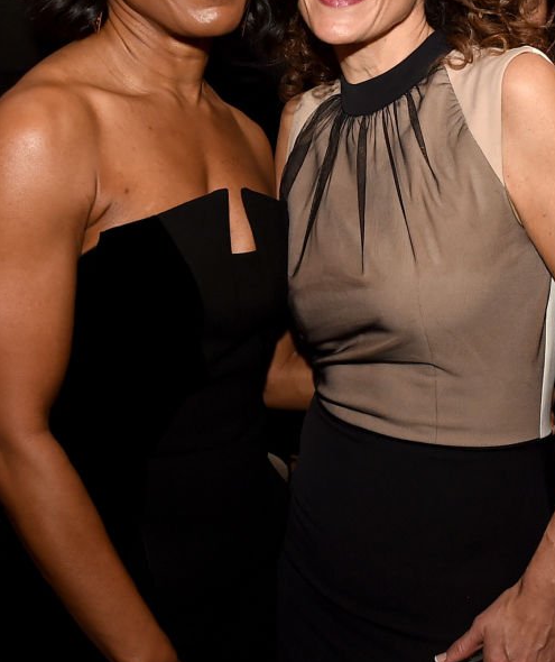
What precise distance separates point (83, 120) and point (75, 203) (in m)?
0.11

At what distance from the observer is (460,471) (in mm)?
1352

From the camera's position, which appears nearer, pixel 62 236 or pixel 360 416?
pixel 62 236

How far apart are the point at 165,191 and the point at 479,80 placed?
414mm

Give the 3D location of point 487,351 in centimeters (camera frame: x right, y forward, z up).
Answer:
(26, 132, -3)

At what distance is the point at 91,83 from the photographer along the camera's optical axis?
1.33 m

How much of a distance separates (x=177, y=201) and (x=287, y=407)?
0.50m

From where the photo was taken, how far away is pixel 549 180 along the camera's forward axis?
123cm

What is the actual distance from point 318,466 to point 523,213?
1.52ft

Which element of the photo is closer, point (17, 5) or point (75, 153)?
point (75, 153)

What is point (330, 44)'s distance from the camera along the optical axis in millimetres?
1532

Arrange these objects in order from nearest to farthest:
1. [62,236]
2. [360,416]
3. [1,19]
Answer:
[62,236] < [360,416] < [1,19]

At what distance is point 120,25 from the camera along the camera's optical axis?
4.67 feet

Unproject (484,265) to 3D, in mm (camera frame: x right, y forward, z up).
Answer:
(254, 1296, 80)

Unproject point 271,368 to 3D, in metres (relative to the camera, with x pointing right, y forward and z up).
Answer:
(-0.01, 1.69, -0.06)

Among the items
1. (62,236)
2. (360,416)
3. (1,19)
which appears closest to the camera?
(62,236)

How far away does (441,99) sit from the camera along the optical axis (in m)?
1.35

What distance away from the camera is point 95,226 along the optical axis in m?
1.28

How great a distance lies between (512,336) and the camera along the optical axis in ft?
4.33

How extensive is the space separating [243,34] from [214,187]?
0.42 meters

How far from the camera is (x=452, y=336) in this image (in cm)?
131

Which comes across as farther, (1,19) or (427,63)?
(1,19)

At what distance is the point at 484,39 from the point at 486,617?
0.73 m
